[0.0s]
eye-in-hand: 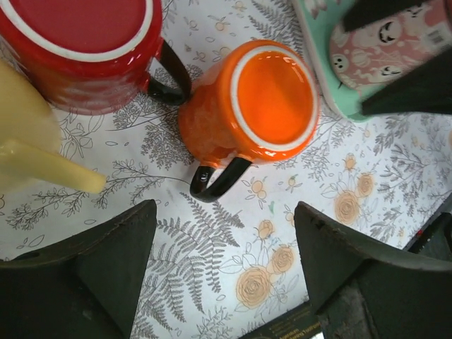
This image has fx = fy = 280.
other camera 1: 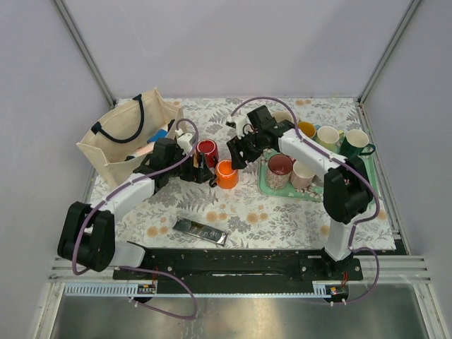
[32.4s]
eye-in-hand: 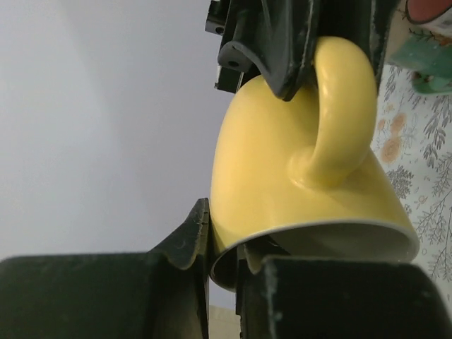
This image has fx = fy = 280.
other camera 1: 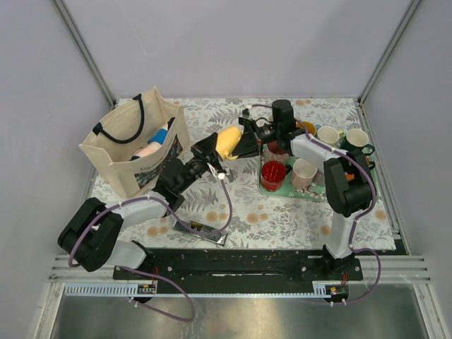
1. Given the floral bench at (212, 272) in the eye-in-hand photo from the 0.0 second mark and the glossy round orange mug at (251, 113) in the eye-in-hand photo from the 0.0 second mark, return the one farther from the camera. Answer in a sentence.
The more distant is the floral bench.
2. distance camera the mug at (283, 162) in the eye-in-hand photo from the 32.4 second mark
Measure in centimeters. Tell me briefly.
Depth: 9.7 cm.
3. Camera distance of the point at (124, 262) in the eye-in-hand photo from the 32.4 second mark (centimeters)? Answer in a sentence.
Its depth is about 3.8 cm.
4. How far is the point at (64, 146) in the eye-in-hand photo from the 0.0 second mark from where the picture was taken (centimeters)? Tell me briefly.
20.3 cm or so.
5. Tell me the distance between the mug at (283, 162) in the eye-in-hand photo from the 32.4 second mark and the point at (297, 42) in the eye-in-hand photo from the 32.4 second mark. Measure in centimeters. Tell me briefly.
Close to 4.1 cm.
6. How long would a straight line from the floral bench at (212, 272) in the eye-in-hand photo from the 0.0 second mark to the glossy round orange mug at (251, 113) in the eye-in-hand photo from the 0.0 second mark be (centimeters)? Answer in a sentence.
I'd say 15.3 cm.
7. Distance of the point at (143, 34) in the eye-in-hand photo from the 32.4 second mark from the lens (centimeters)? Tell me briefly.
About 52.5 cm.
